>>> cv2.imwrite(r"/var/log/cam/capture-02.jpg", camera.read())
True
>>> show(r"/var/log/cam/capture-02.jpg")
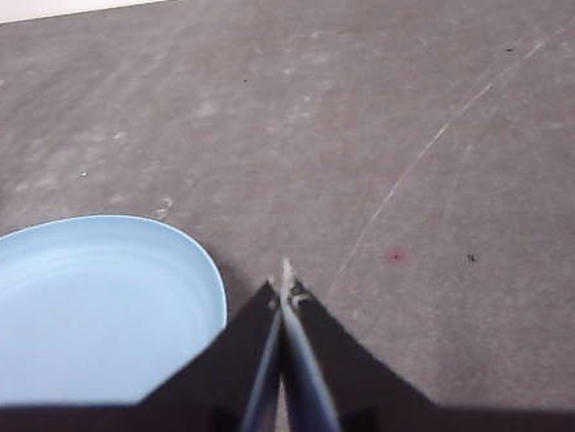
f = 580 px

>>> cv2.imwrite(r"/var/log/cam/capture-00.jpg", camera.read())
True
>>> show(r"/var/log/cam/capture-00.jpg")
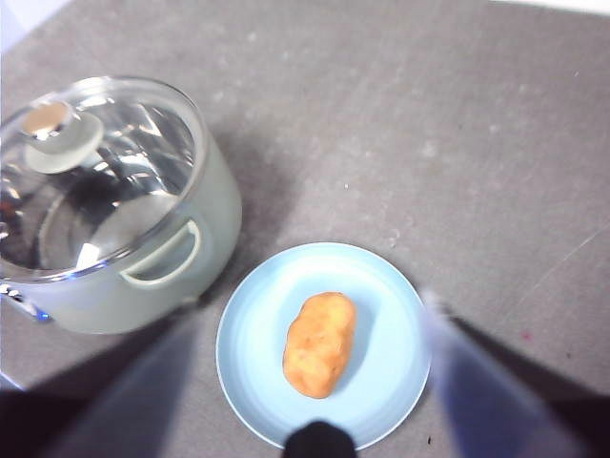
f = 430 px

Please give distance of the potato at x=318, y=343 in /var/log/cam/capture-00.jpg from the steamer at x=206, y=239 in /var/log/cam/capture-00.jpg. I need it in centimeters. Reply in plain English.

Taking depth into account, the potato at x=318, y=343 in /var/log/cam/capture-00.jpg and the steamer at x=206, y=239 in /var/log/cam/capture-00.jpg are 14.1 cm apart.

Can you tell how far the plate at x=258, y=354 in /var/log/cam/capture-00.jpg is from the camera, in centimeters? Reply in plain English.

The plate at x=258, y=354 in /var/log/cam/capture-00.jpg sits 41.8 cm from the camera.

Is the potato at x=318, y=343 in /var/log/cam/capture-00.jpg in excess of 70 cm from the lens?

Nope

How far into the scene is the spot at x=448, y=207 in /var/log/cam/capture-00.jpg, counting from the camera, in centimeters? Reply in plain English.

The depth of the spot at x=448, y=207 in /var/log/cam/capture-00.jpg is 48.4 cm.

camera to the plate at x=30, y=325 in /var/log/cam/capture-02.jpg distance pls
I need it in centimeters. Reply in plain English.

The distance from the camera to the plate at x=30, y=325 in /var/log/cam/capture-02.jpg is 31.0 cm.

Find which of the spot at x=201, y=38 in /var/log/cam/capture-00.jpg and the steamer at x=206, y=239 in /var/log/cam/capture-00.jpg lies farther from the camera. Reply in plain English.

In terms of distance to the camera, between the spot at x=201, y=38 in /var/log/cam/capture-00.jpg and the steamer at x=206, y=239 in /var/log/cam/capture-00.jpg the larger belongs to the spot at x=201, y=38 in /var/log/cam/capture-00.jpg.

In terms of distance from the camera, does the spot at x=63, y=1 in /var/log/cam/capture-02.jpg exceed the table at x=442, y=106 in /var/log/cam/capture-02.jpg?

Yep

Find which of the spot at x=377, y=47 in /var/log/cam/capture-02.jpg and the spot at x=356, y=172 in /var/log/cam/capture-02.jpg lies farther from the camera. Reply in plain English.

Comparing the spot at x=377, y=47 in /var/log/cam/capture-02.jpg with the spot at x=356, y=172 in /var/log/cam/capture-02.jpg, the object at greater depth is the spot at x=377, y=47 in /var/log/cam/capture-02.jpg.

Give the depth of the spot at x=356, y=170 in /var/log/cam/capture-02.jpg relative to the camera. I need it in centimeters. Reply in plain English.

The camera is separated from the spot at x=356, y=170 in /var/log/cam/capture-02.jpg by 37.2 cm.

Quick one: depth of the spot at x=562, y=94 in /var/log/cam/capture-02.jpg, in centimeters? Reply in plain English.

The spot at x=562, y=94 in /var/log/cam/capture-02.jpg is at a depth of 39.8 cm.

